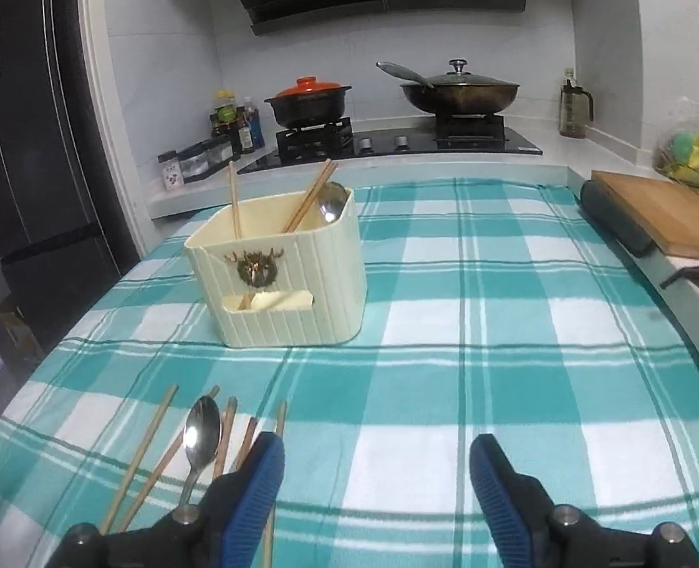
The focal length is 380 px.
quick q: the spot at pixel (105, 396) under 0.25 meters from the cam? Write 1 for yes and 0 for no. 0
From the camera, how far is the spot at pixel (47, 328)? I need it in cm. About 124.3 centimeters.
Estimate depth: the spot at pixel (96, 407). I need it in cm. About 34.6 centimeters.
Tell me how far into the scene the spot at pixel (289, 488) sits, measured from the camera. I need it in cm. About 24.4 centimeters.
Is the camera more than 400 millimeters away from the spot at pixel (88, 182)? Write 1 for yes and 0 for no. 1
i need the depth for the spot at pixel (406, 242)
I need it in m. About 0.562 meters.
